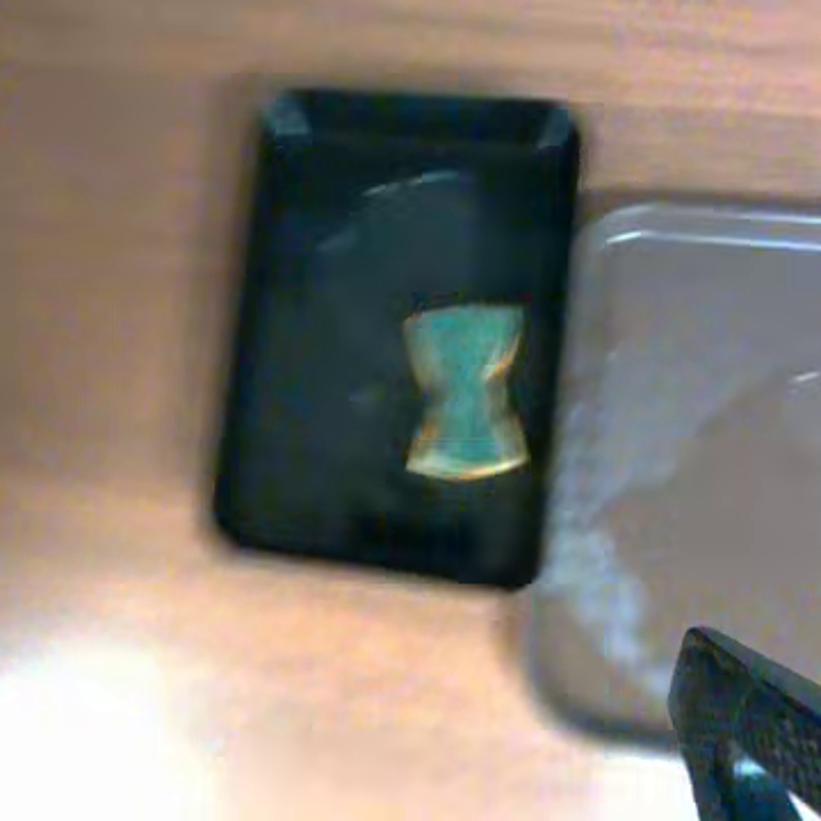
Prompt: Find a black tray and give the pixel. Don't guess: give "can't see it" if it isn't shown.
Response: (336, 343)

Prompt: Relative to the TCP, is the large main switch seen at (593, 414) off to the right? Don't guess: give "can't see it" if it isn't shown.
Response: can't see it

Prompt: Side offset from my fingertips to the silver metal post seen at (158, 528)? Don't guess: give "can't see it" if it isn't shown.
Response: can't see it

